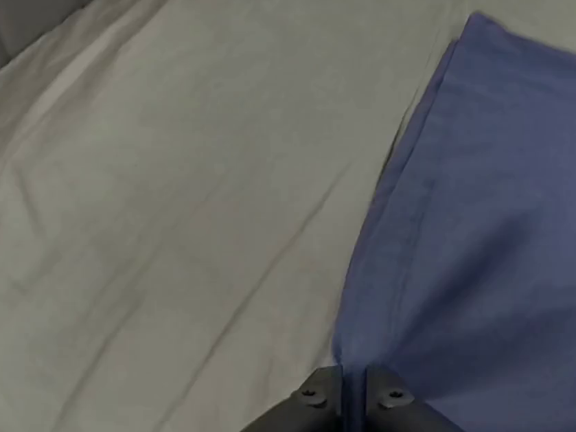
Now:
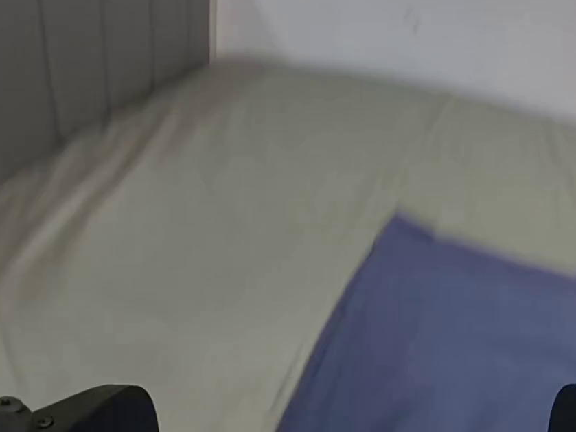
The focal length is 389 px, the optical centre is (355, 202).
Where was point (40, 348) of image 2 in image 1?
[60, 188]
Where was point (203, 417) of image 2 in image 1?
[268, 233]
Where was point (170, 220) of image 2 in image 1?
[213, 41]
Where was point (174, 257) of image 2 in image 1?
[221, 72]
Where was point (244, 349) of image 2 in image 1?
[315, 153]
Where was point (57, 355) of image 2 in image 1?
[81, 191]
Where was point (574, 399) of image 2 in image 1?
on the gripper
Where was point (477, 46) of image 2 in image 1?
out of view
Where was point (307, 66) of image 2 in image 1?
out of view
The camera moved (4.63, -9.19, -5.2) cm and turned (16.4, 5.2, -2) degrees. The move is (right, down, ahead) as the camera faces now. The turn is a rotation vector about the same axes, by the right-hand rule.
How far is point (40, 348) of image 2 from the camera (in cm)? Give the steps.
Same point in image 1: (60, 188)
Lens distortion: too large to triangulate
Depth ≈ 27.7 cm
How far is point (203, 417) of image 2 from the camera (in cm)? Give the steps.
Same point in image 1: (268, 233)
Lens distortion: too large to triangulate
Depth ≈ 26.9 cm
